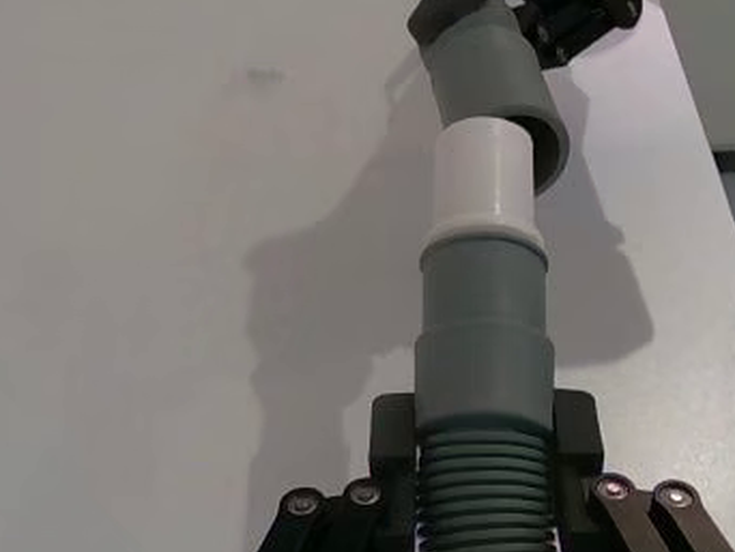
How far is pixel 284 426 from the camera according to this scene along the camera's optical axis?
0.925ft

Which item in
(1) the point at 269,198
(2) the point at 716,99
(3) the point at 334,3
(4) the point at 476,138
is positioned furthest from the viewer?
(2) the point at 716,99

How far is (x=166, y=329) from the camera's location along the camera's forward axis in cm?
30.3

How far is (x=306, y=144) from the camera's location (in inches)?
14.70

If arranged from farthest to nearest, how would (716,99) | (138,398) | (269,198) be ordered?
(716,99)
(269,198)
(138,398)

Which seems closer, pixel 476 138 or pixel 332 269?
pixel 476 138

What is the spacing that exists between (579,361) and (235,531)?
137 mm

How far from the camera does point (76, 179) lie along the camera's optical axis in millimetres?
348

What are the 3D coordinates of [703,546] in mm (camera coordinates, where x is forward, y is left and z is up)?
(139, -58, -47)

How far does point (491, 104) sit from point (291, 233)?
0.470 ft

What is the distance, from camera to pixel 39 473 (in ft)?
0.859

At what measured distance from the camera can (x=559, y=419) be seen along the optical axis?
0.166 m

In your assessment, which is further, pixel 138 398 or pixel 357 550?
pixel 138 398

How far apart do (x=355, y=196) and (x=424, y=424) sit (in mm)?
200

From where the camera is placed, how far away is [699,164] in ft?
1.214

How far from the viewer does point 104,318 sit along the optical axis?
0.996 feet

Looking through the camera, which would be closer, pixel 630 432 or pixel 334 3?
pixel 630 432

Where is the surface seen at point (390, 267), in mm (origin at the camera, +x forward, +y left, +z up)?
(332, -9, 3)

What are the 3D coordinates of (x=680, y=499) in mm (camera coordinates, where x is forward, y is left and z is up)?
(148, -57, -41)

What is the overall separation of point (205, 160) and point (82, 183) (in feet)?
0.160

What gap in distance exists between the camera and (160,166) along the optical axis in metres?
0.358

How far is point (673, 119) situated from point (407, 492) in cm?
29.0

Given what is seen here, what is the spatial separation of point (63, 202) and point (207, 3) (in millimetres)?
147
